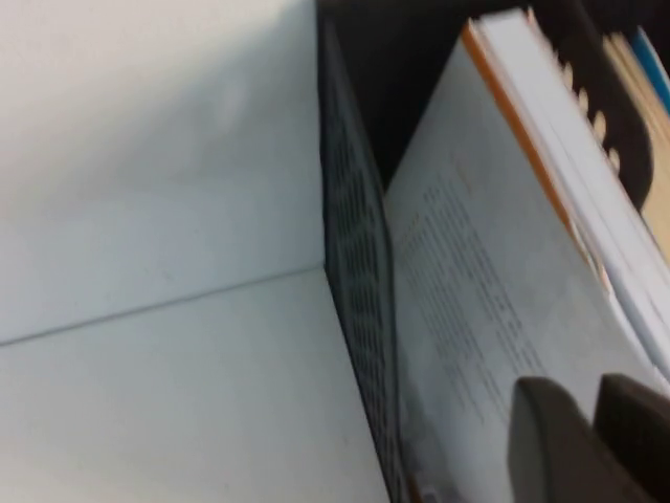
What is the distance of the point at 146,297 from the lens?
46.7 centimetres

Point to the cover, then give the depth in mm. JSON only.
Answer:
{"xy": [471, 272], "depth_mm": 280}

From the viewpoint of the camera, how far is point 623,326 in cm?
18.8

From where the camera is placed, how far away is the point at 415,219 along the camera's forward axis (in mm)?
334

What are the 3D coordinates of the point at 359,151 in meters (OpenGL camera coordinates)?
(0.010, 0.037, -0.216)

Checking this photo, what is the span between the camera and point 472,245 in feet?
0.894

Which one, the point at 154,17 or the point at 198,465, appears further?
the point at 198,465

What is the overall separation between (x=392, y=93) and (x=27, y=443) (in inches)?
13.92

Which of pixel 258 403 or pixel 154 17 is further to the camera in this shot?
pixel 258 403

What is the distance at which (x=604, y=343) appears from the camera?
0.648ft

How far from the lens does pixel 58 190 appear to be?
11.84 inches

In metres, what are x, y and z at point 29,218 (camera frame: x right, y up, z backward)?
(-0.151, 0.021, -0.320)

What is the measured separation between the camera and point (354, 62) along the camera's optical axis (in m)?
0.245

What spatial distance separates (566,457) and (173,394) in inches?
16.07

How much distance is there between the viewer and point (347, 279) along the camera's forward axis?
0.353m

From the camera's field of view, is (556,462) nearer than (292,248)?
Yes

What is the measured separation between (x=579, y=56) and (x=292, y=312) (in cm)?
30.4

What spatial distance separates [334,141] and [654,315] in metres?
0.139
